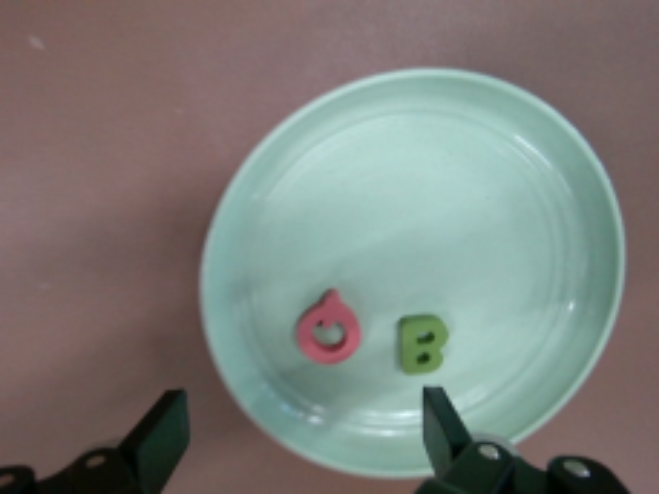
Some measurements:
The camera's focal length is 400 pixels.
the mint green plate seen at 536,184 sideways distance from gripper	4 in right
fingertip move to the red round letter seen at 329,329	0 in right, 0 in up, 2 in forward
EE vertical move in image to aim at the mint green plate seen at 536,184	up
